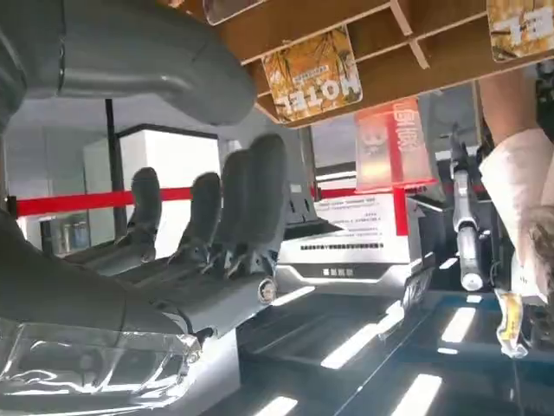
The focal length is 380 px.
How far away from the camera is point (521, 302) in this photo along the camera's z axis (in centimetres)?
177.2

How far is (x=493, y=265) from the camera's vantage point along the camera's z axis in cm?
187.2

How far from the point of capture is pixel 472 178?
193.4cm

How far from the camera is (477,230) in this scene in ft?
6.231

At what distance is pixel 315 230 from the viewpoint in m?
1.291

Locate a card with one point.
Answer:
(313, 74)
